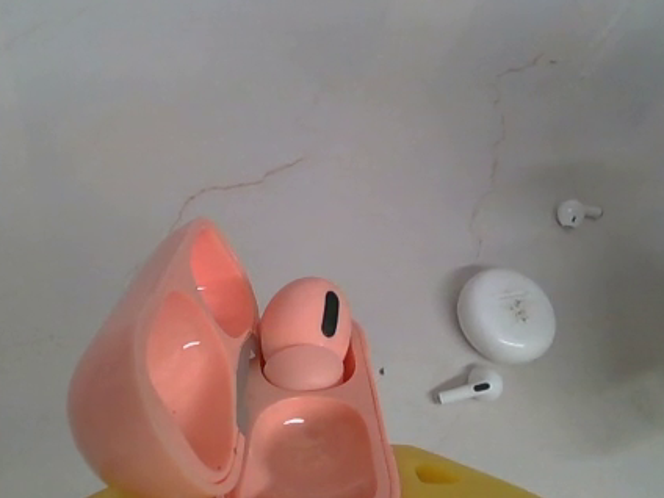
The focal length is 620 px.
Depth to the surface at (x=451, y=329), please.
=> 30.9 centimeters
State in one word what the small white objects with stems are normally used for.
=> Listening
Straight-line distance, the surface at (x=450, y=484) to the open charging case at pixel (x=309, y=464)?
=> 1.8 centimeters
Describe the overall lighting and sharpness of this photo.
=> The lighting is dim and uneven, and the image is slightly soft and grainy.
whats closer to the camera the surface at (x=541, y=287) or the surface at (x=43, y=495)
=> the surface at (x=43, y=495)
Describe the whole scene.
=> An open pink case with a pink earbud in one of its slots is in the foreground, above a pale surface marked with thin reddish-brown lines. To the right, two white earbuds lie on the surface near a rounded white object. Yellow parts, probably belonging to the gripper, show at the bottom edge.
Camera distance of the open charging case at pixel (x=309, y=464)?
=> 7.8 centimeters
